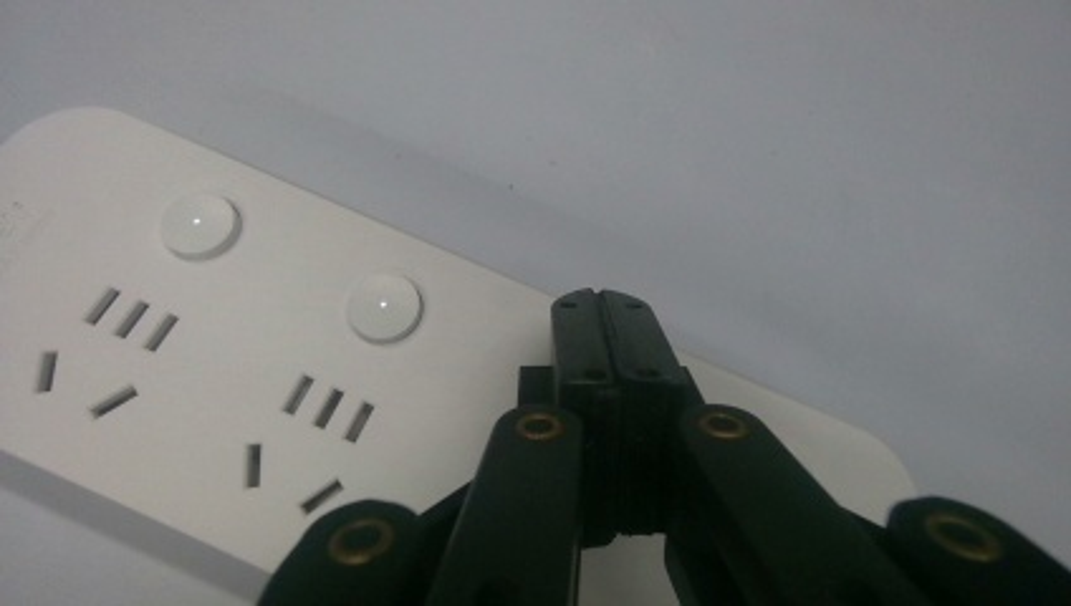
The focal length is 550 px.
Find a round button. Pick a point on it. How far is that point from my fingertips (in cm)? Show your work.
Where the fingertips would meet: pixel (577, 345), depth ≈ 11.2 cm
Round button: pixel (385, 309), depth ≈ 10.8 cm
Forward = object depth − fingertip depth = 10.8 − 11.2 = -0.4 cm
Right of the fingertips ≈ -3.8 cm
Down from the fingertips ≈ -0.7 cm
Distance = √(forward² + right² + down²) = √((-0.4)² + (-3.8)² + (-0.7)²) = 3.9 cm
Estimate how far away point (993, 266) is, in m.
0.167
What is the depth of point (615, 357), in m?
0.080
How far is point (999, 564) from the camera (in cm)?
5.2
